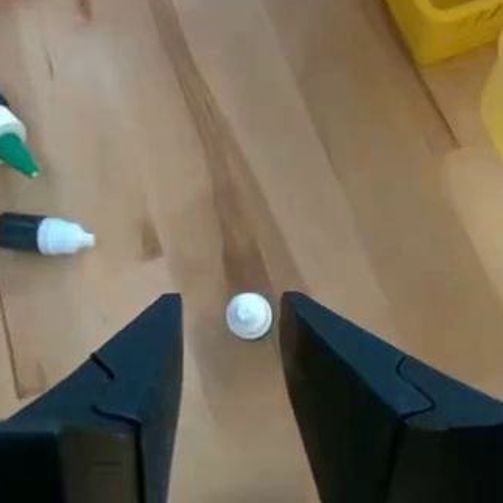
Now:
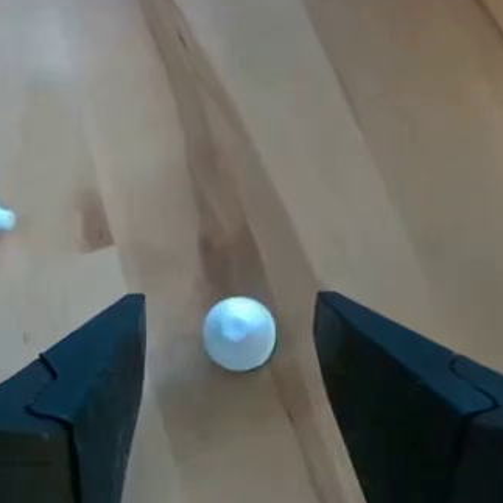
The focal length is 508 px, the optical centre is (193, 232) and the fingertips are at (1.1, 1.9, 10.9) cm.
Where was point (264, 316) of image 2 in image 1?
[264, 305]
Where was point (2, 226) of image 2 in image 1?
[87, 245]
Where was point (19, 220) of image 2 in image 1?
[98, 240]
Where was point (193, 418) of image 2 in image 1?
[221, 372]
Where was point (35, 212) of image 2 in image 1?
[107, 234]
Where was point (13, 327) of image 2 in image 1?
[95, 314]
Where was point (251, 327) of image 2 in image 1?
[256, 312]
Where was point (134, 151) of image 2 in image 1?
[176, 190]
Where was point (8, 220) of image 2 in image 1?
[91, 241]
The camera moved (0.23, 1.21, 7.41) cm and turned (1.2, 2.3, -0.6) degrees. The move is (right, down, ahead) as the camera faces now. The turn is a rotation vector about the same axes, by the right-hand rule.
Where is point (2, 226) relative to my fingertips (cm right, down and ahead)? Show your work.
Same point in image 1: (87, 245)
Lens distortion: small
Corrected for the turn = (87, 245) rotated by (-1.2, -2.3, 0.6) degrees = (65, 255)
Shift in x = 65 - 2 = 63 px
Pixels from centre = 65 - 193 = -128 px
Depth = (focal length × move right - pixels from centre × move ahead) / shift = (508 × 0.23 - (-128) × 7.41) / 63 = (116.84 - (-948.48)) / 63 = 1065.32 / 63 = 16.9 cm
Right of the camera = (x - centre x) × depth / focal length = (2 - 193) × 16.9 / 508 = -6.4 cm
Down from the camera = (y - centre y) × depth / focal length = (226 - 232) × 16.9 / 508 = -0.2 cm
From the fingertips = (right, down, depth) - fingertips = (-6.4, -0.2, 16.9) - (1.1, 1.9, 10.9) = (-7.5, -2.1, 6.0) cm
Would the fingertips close on that exact spot? no
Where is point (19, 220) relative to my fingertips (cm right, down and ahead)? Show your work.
Same point in image 1: (98, 240)
Lens distortion: small
Corrected for the turn = (98, 240) rotated by (-1.2, -2.3, 0.6) degrees = (77, 250)
Shift in x = 77 - 19 = 58 px
Pixels from centre = 77 - 193 = -116 px
Depth = (focal length × move right - pixels from centre × move ahead) / shift = (508 × 0.23 - (-116) × 7.41) / 58 = (116.84 - (-859.56)) / 58 = 976.4 / 58 = 16.8 cm
Right of the camera = (x - centre x) × depth / focal length = (19 - 193) × 16.8 / 508 = -5.8 cm
Down from the camera = (y - centre y) × depth / focal length = (220 - 232) × 16.8 / 508 = -0.4 cm
From the fingertips = (right, down, depth) - fingertips = (-5.8, -0.4, 16.8) - (1.1, 1.9, 10.9) = (-6.9, -2.3, 5.9) cm
Would the fingertips close on that exact spot? no
